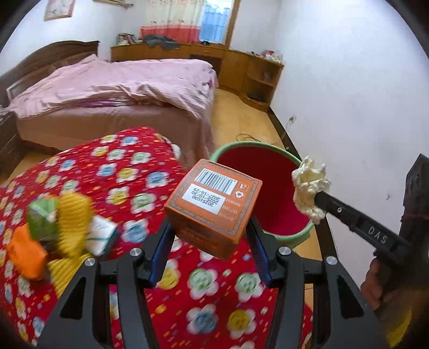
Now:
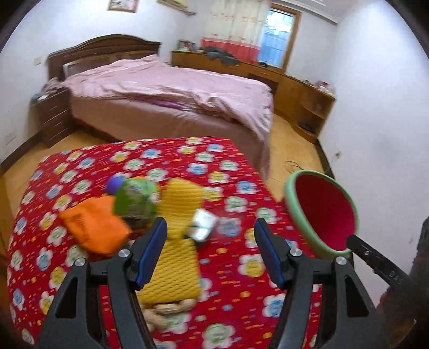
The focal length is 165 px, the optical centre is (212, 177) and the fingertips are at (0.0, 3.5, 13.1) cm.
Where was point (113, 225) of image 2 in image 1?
[33, 250]
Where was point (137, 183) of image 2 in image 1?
[37, 205]
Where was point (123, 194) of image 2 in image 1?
[30, 219]
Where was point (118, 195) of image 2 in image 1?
[28, 220]
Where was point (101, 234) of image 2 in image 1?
[28, 261]
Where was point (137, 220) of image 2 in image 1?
[47, 242]
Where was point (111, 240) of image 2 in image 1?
[35, 265]
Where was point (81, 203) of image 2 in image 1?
[13, 234]
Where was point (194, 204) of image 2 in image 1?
[81, 217]
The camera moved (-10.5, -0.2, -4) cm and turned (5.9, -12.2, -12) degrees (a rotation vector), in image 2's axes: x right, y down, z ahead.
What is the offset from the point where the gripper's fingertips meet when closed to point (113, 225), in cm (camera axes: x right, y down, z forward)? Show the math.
Match in image 1: (33, 250)
Lens distortion: too large to triangulate
Depth ≈ 18.4 cm
Right of the camera ≈ -13.1 cm
Down from the camera ≈ 6.3 cm
From the fingertips = (right, down, depth) - fingertips = (-13.1, 6.3, 18.4) - (0.0, 3.5, 13.1) = (-13.1, 2.8, 5.3) cm
If I closed now, would that point be between the fingertips? no
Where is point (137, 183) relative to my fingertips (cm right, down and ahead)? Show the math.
Match in image 1: (37, 205)
Lens distortion: too large to triangulate
Depth ≈ 20.5 cm
Right of the camera ≈ -10.0 cm
Down from the camera ≈ 0.8 cm
From the fingertips = (right, down, depth) - fingertips = (-10.0, 0.8, 20.5) - (0.0, 3.5, 13.1) = (-10.0, -2.7, 7.4) cm
If I closed now, would that point be between the fingertips? no
